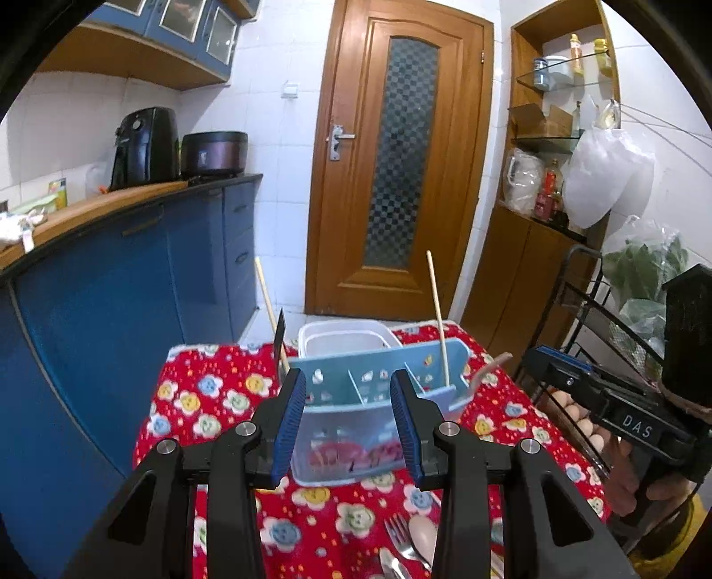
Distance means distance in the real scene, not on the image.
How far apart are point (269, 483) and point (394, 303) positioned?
1551 millimetres

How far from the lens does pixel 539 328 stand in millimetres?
491

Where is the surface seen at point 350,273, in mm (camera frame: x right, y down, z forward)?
(2, -171, 1504)

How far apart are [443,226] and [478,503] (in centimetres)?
149.2

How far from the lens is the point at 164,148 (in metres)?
0.664

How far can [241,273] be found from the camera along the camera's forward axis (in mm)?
1284

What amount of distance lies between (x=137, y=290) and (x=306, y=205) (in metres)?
1.005

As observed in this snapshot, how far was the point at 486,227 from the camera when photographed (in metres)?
1.309

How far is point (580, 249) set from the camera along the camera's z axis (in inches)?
16.03

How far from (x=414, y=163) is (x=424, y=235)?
0.389 m

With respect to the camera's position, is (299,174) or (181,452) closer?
(181,452)

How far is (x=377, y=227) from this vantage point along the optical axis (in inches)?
54.88

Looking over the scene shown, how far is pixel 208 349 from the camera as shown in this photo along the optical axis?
0.411 metres

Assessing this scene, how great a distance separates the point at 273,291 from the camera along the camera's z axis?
1.585 m

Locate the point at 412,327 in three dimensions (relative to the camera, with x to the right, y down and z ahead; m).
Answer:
(0.123, 0.045, 0.535)

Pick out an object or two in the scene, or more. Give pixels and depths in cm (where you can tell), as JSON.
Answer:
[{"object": "black wire rack", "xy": [578, 290]}, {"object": "red flowered tablecloth", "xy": [213, 401], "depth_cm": 33.7}, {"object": "wooden door", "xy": [400, 156], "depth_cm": 121.0}, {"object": "loose fork", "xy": [398, 532], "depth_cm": 20.3}, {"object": "spoon", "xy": [489, 364]}, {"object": "white plastic tub", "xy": [342, 334], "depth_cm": 40.5}]

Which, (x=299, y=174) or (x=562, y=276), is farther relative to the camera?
(x=299, y=174)

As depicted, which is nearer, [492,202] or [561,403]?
[561,403]
